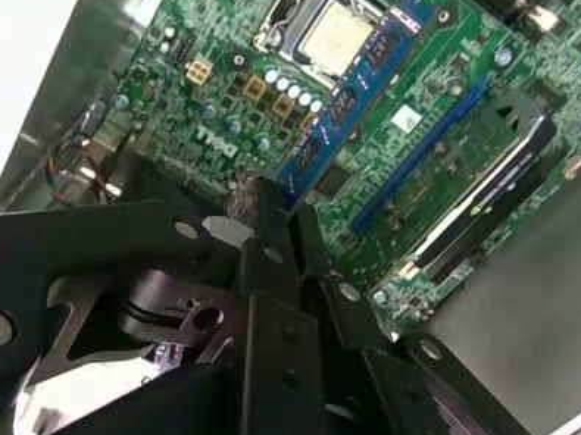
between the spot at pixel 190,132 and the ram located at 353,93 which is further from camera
the spot at pixel 190,132
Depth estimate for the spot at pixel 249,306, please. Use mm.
98 mm
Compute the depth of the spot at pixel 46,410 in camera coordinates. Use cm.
44.7 cm
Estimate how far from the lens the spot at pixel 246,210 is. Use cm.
15.3 cm
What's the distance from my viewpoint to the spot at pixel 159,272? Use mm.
107 mm
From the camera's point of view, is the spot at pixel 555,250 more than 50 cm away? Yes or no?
no
